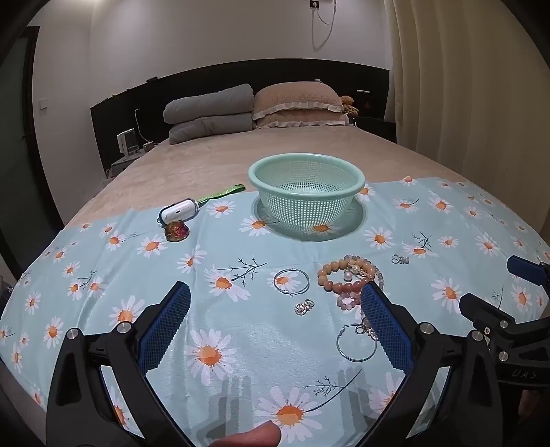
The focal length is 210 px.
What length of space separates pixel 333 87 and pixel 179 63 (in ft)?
4.592

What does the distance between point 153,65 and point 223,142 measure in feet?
4.498

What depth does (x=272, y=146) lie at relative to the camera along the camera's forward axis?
847 mm

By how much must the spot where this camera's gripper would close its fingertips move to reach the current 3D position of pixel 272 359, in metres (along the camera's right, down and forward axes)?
(-0.002, 0.097, 0.045)

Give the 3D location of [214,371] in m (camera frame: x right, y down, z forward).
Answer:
(-0.058, 0.144, 0.163)

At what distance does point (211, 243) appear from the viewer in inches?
12.82

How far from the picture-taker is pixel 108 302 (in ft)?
0.714

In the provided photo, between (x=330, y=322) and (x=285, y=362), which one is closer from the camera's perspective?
(x=285, y=362)

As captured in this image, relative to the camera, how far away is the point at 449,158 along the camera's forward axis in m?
1.011

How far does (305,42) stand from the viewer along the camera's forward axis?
1358mm

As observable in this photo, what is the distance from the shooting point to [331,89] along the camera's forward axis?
1.352m

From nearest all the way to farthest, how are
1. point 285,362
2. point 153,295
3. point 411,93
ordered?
point 285,362
point 153,295
point 411,93

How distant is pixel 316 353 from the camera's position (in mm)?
177

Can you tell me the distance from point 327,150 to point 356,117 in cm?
110.3

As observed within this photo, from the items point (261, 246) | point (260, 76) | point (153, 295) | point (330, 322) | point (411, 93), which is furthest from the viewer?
point (260, 76)

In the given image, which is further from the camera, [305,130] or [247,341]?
[305,130]

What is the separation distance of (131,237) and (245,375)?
1.115 feet

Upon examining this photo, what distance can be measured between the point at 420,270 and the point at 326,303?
154 mm

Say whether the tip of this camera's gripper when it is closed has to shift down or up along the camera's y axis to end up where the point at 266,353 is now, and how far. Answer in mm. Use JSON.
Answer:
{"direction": "down", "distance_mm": 94}

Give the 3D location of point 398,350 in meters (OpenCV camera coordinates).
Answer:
(0.049, 0.049, 0.061)

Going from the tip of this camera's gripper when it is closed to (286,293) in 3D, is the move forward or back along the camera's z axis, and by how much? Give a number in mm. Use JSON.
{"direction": "forward", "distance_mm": 113}

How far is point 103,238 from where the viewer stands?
1.170ft

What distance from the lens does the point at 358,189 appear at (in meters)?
0.307

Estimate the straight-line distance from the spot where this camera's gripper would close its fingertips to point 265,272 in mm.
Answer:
148

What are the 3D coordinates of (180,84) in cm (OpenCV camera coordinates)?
(-80.8, -119.9, 140.6)

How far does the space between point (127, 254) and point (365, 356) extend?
1.264 feet

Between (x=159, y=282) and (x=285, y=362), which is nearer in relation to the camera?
(x=285, y=362)
